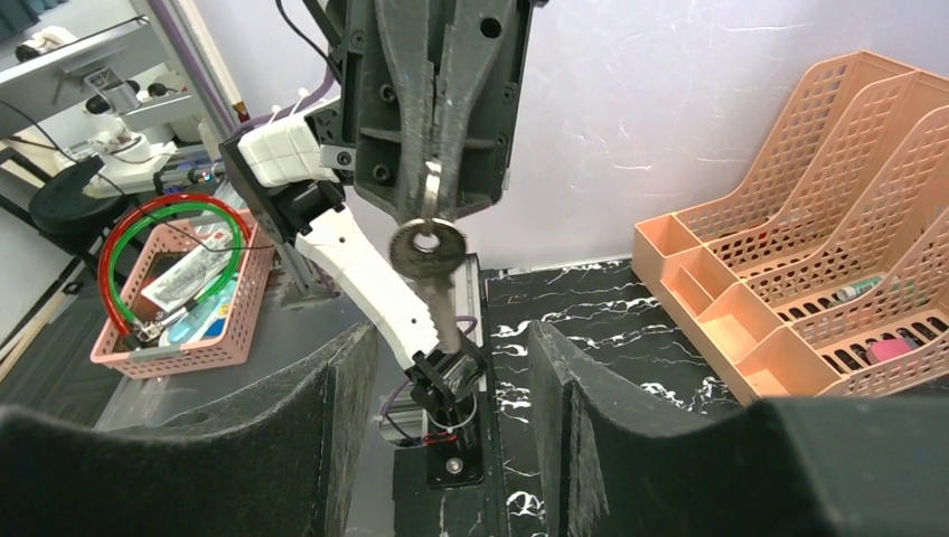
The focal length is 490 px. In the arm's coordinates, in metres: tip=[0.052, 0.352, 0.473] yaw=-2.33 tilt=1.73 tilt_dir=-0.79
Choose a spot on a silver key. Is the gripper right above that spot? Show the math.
Silver key: pixel (426, 263)
Where the gripper would land: (449, 330)
Gap right in the image: about 0.000 m
Gap up in the image: about -0.004 m
Image right, in the arm's axes = (cos(yaw), sin(yaw)) = (cos(-2.33), sin(-2.33)) = (-0.688, -0.725)
Image up, in the arm's axes = (-sin(yaw), cos(yaw)) = (0.725, -0.688)
Move = gap right * image right + gap up * image up = 0.000 * (-0.688, -0.725) + (-0.004) * (0.725, -0.688) = (-0.003, 0.003) m
Target = tip + move = (0.052, 0.352) + (-0.003, 0.003) = (0.049, 0.355) m
Distance to move = sqrt((-0.003)^2 + 0.003^2) = 0.004 m
Lined up (within 0.02 m)? 0.004 < 0.02, so yes
